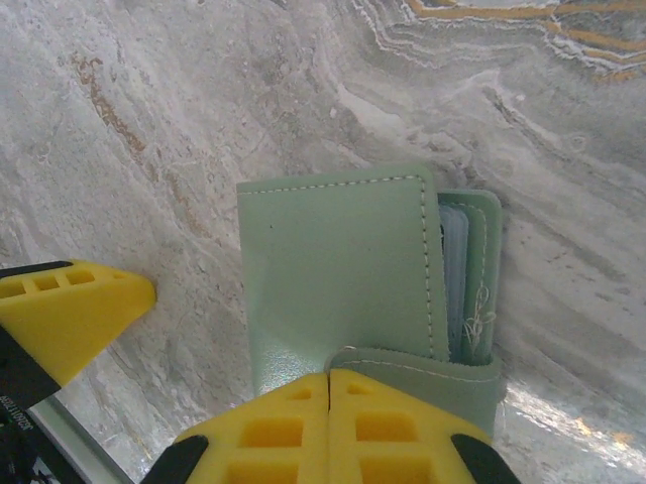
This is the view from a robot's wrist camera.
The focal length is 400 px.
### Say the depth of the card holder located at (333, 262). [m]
about 0.106 m

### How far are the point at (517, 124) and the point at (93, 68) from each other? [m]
about 0.191 m

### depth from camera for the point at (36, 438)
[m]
about 0.283 m

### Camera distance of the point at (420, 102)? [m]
about 0.109 m

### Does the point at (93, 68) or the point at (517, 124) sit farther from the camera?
the point at (93, 68)

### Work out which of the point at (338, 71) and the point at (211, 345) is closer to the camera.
the point at (338, 71)

